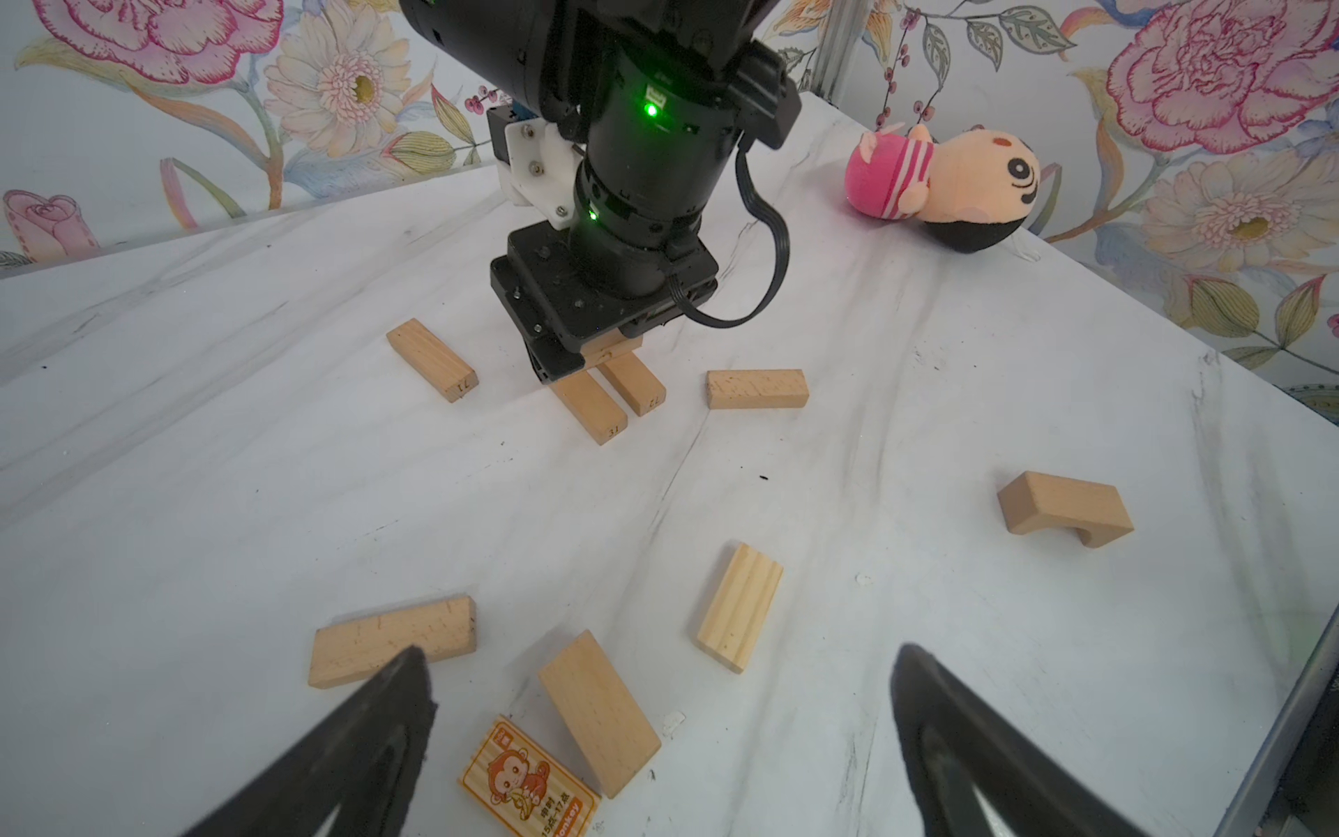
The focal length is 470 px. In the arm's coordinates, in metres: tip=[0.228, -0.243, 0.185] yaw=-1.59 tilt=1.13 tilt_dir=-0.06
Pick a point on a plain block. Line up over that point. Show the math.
Plain block: pixel (598, 715)
Going straight down, the gripper lands at: (633, 744)
Gap right in the picture ≈ -0.016 m
Gap up in the picture ≈ 0.011 m
Picture right, in the arm's axes = (cos(yaw), sin(yaw)) = (cos(-1.59), sin(-1.59)) = (-0.019, -1.000)
Picture up, in the arm's axes = (-sin(yaw), cos(yaw)) = (1.000, -0.019)
Move = gap right * picture right + gap up * picture up = -0.016 * (-0.019, -1.000) + 0.011 * (1.000, -0.019) = (0.011, 0.016) m
Target = tip + move = (0.228, -0.243) + (0.011, 0.016) = (0.239, -0.227) m
Length of the move = sqrt(0.011^2 + 0.016^2) = 0.019 m
Lined up before moving (within 0.02 m)? 0.019 < 0.02, so yes
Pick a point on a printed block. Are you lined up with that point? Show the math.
Printed block: pixel (528, 787)
Going straight down, the gripper lands at: (633, 744)
Gap right in the picture ≈ -0.046 m
Gap up in the picture ≈ -0.014 m
Picture right, in the arm's axes = (cos(yaw), sin(yaw)) = (cos(-1.59), sin(-1.59)) = (-0.019, -1.000)
Picture up, in the arm's axes = (-sin(yaw), cos(yaw)) = (1.000, -0.019)
Move = gap right * picture right + gap up * picture up = -0.046 * (-0.019, -1.000) + (-0.014) * (1.000, -0.019) = (-0.013, 0.046) m
Target = tip + move = (0.228, -0.243) + (-0.013, 0.046) = (0.215, -0.197) m
Length of the move = sqrt((-0.013)^2 + 0.046^2) = 0.048 m
Lined up (within 0.02 m)? 0.048 >= 0.02, so no
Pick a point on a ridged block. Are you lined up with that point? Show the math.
Ridged block: pixel (740, 605)
Going straight down, the gripper lands at: (633, 744)
Gap right in the picture ≈ 0.059 m
Gap up in the picture ≈ 0.061 m
Picture right, in the arm's axes = (cos(yaw), sin(yaw)) = (cos(-1.59), sin(-1.59)) = (-0.019, -1.000)
Picture up, in the arm's axes = (-sin(yaw), cos(yaw)) = (1.000, -0.019)
Move = gap right * picture right + gap up * picture up = 0.059 * (-0.019, -1.000) + 0.061 * (1.000, -0.019) = (0.060, -0.060) m
Target = tip + move = (0.228, -0.243) + (0.060, -0.060) = (0.288, -0.303) m
Length of the move = sqrt(0.060^2 + (-0.060)^2) = 0.085 m
Lined up (within 0.02 m)? 0.085 >= 0.02, so no
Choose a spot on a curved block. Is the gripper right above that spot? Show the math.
Curved block: pixel (1064, 507)
Going straight down, the gripper lands at: (633, 744)
Gap right in the picture ≈ 0.268 m
Gap up in the picture ≈ 0.114 m
Picture right, in the arm's axes = (cos(yaw), sin(yaw)) = (cos(-1.59), sin(-1.59)) = (-0.019, -1.000)
Picture up, in the arm's axes = (-sin(yaw), cos(yaw)) = (1.000, -0.019)
Move = gap right * picture right + gap up * picture up = 0.268 * (-0.019, -1.000) + 0.114 * (1.000, -0.019) = (0.109, -0.270) m
Target = tip + move = (0.228, -0.243) + (0.109, -0.270) = (0.337, -0.513) m
Length of the move = sqrt(0.109^2 + (-0.270)^2) = 0.291 m
Lined up (within 0.02 m)? 0.291 >= 0.02, so no
